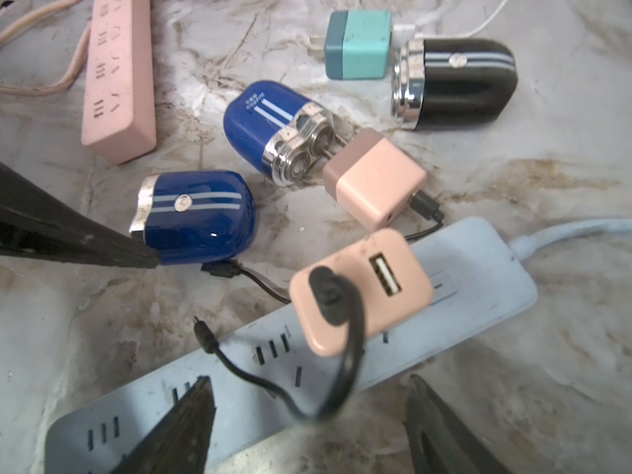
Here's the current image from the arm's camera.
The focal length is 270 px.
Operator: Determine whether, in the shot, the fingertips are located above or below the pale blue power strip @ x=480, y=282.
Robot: below
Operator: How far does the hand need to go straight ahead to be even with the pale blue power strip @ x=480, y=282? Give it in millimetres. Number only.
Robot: 33
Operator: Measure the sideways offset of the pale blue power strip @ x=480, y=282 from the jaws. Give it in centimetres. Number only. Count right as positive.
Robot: 7.3
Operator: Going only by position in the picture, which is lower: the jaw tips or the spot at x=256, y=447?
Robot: the spot at x=256, y=447
